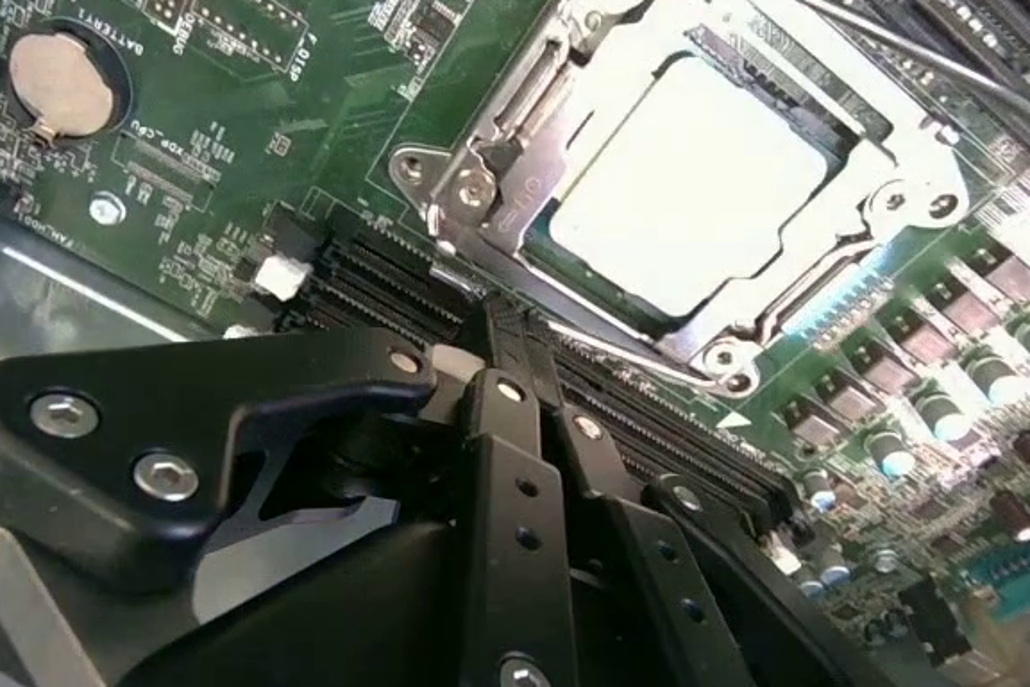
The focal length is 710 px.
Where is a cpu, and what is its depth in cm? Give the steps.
Location: (691, 179)
Opposite edges: (622, 288), (760, 100)
Size in pixels = sqrt((760 - 622)^2 + (288 - 100)^2) = 233 px
True size: about 4.4 cm
Depth = focal length * true size / size in pixels = 710 * 4.4 / 233 = 13.4 cm
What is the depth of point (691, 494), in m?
0.119
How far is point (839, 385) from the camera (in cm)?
16.7
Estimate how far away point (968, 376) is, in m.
0.167
